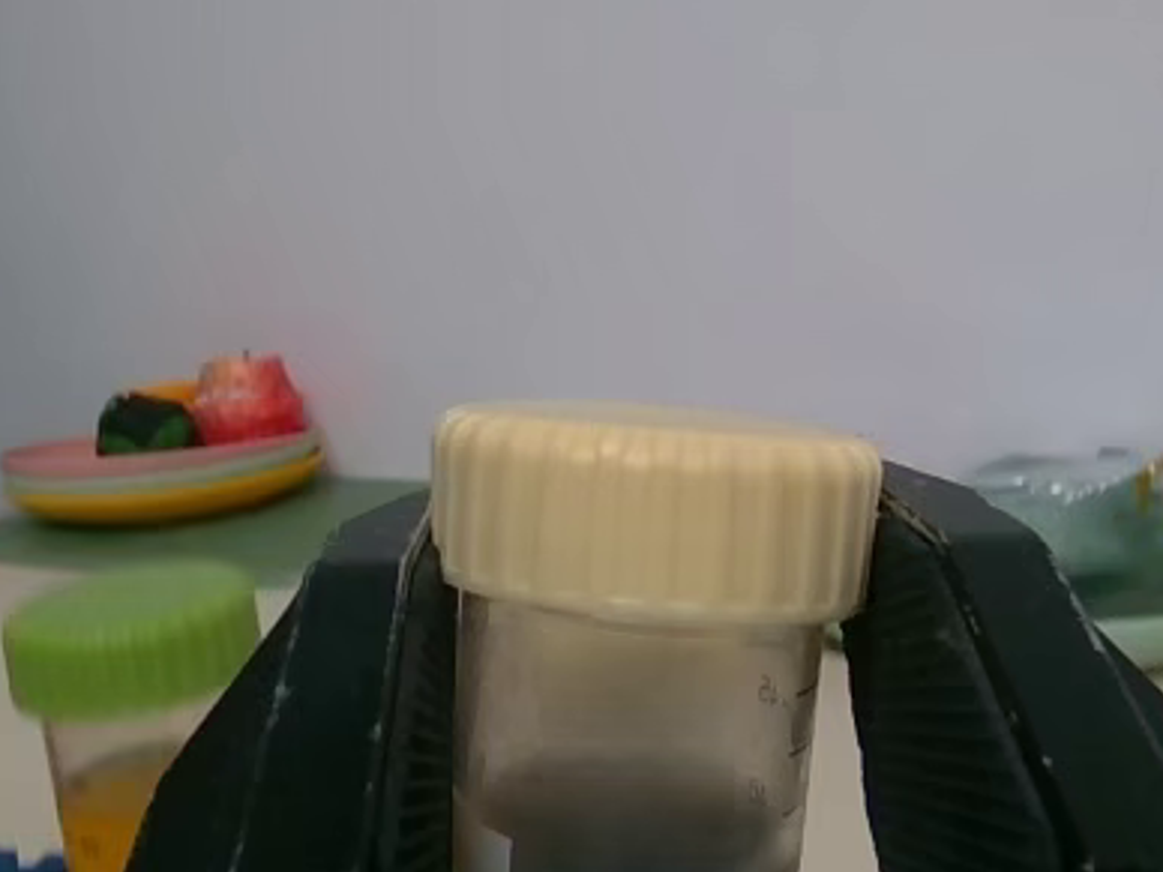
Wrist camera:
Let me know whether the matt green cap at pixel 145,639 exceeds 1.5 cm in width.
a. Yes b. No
a.
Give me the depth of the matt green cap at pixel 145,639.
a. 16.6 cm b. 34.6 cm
a.
